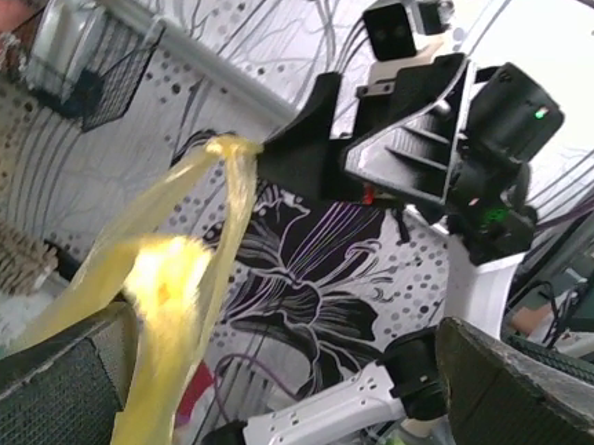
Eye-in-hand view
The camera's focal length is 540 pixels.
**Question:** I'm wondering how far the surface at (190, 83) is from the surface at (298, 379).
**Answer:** I'd say 563 mm.

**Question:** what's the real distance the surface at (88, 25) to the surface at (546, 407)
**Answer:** I'd say 754 mm.

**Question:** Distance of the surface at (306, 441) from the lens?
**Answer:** 663 mm.

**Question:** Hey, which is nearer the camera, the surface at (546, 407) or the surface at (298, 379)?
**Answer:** Pretty sure it's the surface at (546, 407).

